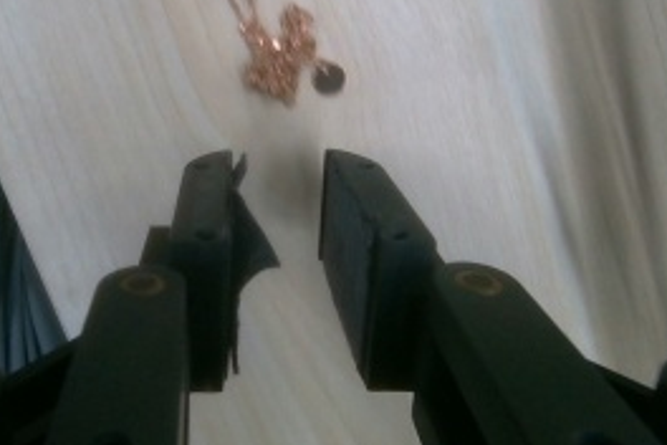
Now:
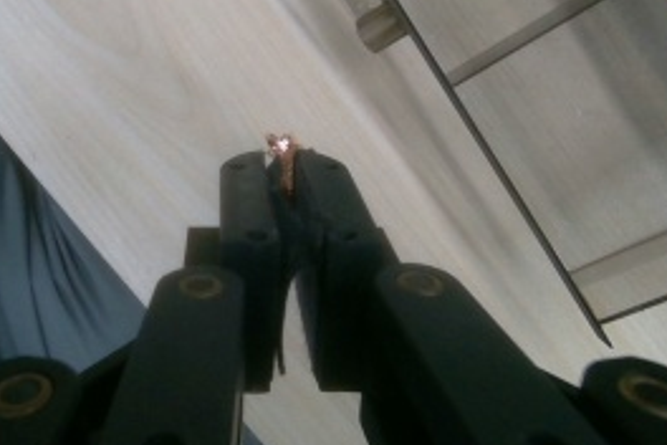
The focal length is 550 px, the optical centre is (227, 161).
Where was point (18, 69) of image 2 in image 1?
[101, 163]
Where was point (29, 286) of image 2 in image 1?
out of view
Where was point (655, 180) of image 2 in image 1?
out of view
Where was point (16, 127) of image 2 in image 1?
[61, 246]
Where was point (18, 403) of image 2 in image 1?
on the gripper
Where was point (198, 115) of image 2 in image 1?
hidden
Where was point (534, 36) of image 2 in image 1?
out of view
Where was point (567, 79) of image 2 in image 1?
out of view
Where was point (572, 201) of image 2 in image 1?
out of view
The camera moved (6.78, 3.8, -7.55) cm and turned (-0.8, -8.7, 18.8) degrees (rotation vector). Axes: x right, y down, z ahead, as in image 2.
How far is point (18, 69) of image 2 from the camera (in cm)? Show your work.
In image 1: (101, 163)
Lens distortion: small
With the camera's turn undone = (101, 163) rotated by (0.8, 8.7, -18.8) degrees = (191, 182)
Parallax in x = 191 - 18 = 173 px
Pixels from centre = 191 - 227 = -36 px
Depth = (focal length * move right - pixels from centre * move ahead) / parallax = (550 * 6.78 - (-36) * (-7.55)) / 173 = (3729 - 271.8) / 173 = 3457.2 / 173 = 20.0 cm
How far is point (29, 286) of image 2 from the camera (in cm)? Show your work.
In image 1: out of view, so can't triangulate
Estimated depth ≈ 27.1 cm
